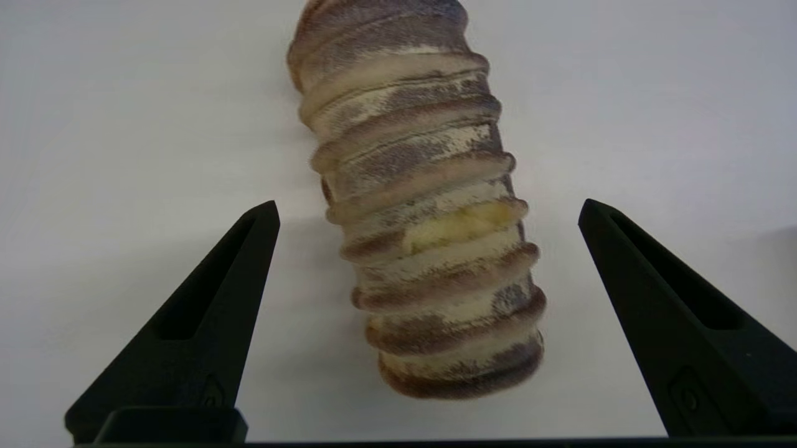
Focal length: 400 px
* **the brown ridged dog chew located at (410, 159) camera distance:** 12 centimetres.
